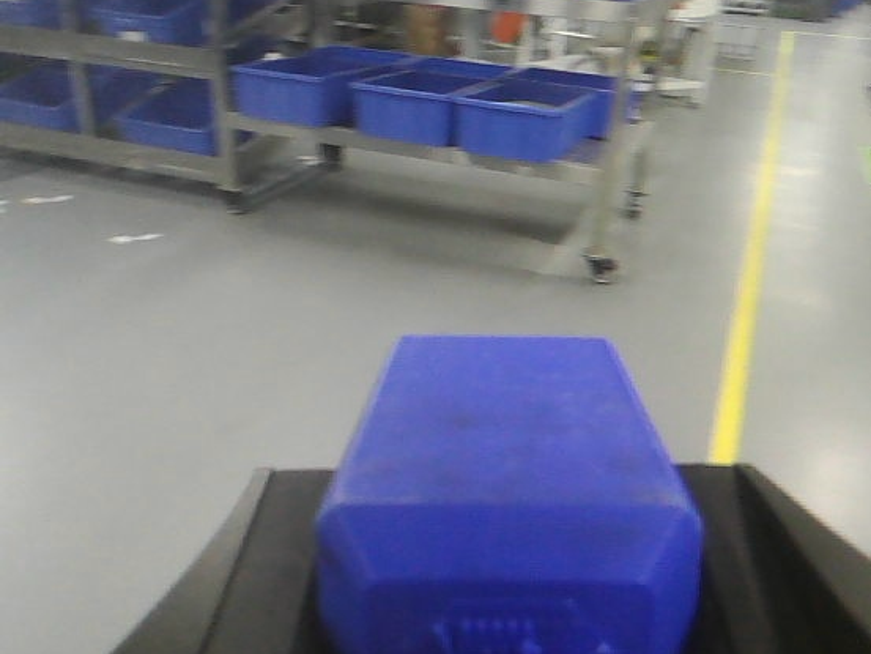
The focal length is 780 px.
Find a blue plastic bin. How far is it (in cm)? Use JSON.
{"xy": [300, 89], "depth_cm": 249.2}
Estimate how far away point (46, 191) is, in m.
2.934
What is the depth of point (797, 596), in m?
0.086
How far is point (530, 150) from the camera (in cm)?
225.1
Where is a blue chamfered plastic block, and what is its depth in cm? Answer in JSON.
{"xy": [509, 530], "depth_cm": 8.3}
